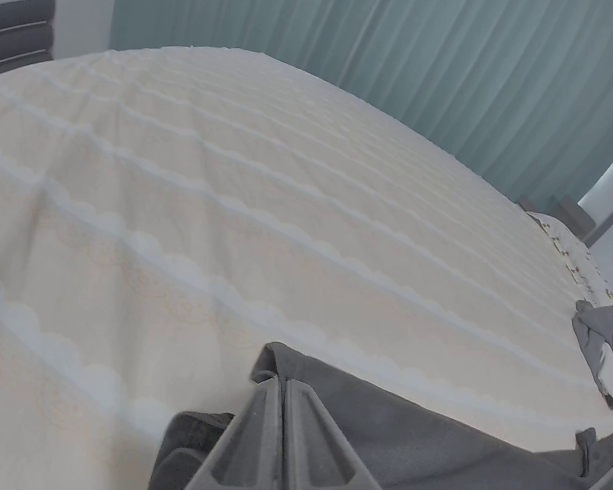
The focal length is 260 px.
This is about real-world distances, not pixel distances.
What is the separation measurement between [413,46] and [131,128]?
1.376m

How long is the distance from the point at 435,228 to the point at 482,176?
52.98 inches

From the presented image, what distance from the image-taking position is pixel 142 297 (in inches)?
4.60

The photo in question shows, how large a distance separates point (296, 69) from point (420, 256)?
994mm

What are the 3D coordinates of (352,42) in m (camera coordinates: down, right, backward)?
(-1.012, 0.248, -1.088)

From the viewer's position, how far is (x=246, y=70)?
582 mm

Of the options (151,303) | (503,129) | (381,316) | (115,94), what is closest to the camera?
(151,303)

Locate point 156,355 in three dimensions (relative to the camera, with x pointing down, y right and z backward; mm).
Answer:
(52, -70, -103)

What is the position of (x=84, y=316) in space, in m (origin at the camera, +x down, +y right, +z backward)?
(0.034, -0.107, -0.095)

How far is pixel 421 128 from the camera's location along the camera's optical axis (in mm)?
1260

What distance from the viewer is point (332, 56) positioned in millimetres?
1149

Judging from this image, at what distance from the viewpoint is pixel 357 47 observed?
1.099 m

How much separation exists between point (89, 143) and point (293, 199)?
193 mm

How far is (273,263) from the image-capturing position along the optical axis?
17.4 cm

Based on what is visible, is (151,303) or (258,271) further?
(258,271)

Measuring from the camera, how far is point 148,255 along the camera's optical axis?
0.439ft

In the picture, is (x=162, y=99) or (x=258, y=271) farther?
(x=162, y=99)

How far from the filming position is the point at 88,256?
0.373 ft

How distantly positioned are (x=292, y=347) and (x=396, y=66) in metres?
1.437

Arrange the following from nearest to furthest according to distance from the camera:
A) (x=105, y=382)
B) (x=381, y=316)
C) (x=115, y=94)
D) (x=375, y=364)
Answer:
(x=105, y=382), (x=375, y=364), (x=381, y=316), (x=115, y=94)

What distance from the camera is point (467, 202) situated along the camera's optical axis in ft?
1.800

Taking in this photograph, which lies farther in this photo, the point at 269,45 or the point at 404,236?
the point at 269,45

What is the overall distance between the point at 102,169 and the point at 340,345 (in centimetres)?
21.6
